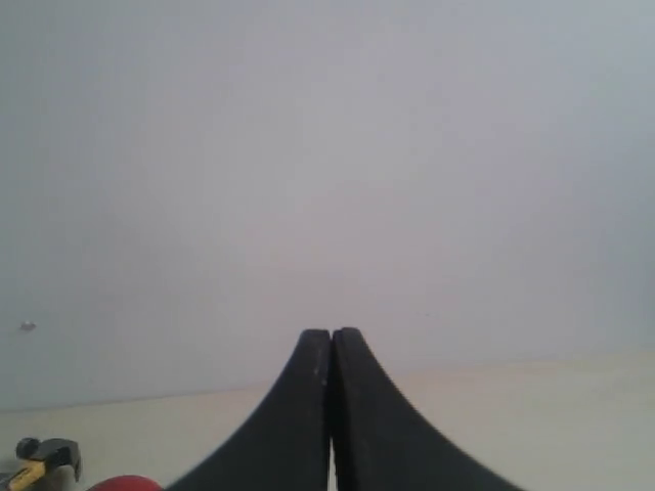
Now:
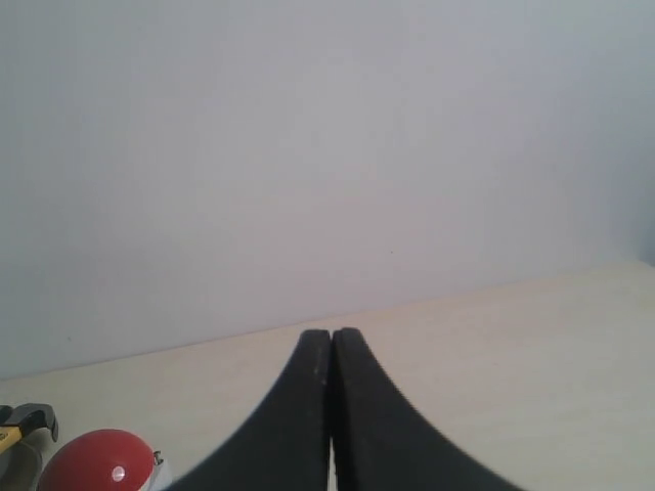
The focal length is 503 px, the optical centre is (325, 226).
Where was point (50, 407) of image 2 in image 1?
[76, 444]
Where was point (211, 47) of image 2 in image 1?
[268, 109]
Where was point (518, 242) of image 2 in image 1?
[557, 320]
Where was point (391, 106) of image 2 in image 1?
[435, 175]
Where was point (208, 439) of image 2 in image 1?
out of view
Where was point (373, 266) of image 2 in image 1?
[406, 331]
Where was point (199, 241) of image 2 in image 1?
[236, 291]
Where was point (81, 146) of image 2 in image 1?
[137, 191]
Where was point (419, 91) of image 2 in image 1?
[464, 163]
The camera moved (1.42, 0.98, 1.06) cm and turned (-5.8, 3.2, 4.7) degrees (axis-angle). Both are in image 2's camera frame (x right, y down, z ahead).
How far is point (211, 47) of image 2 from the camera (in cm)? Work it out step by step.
Same point in image 1: (268, 109)
Lens distortion: small
Corrected for the turn = (268, 109) rotated by (5.8, -3.2, -4.7) degrees = (225, 59)
Shift in x = 225 - 211 = 14 px
Pixels from centre = 225 - 325 = -100 px
Depth = (focal length * move right - pixels from centre * move ahead) / shift = (503 * 1.42 - (-100) * 1.06) / 14 = (714.26 - (-106)) / 14 = 820.26 / 14 = 58.6 cm
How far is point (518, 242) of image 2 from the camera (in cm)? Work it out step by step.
Same point in image 1: (557, 320)
Lens distortion: small
Corrected for the turn = (557, 320) rotated by (5.8, -3.2, -4.7) degrees = (526, 249)
Shift in x = 526 - 518 = 8 px, too small to triangulate
Estimated depth ~ 69.0 cm
